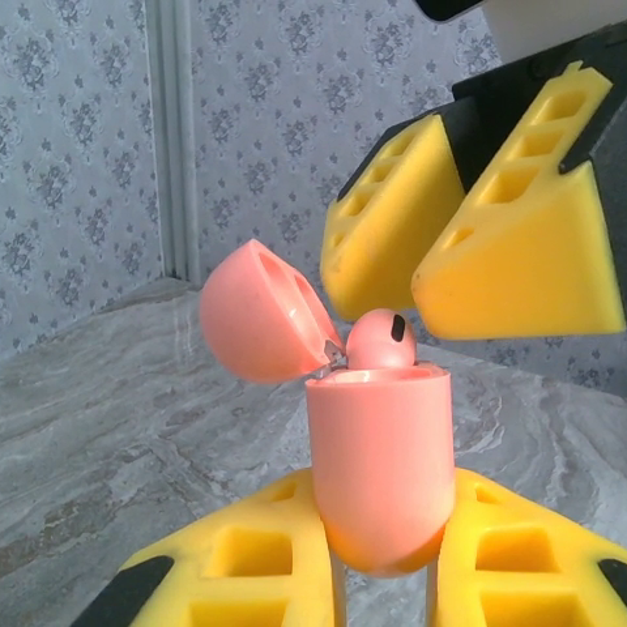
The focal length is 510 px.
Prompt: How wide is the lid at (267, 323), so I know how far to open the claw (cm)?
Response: 1.7 centimetres.

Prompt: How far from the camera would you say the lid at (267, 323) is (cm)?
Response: 6.8 centimetres.

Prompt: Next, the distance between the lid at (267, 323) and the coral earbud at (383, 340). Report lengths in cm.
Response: 1.9 centimetres.

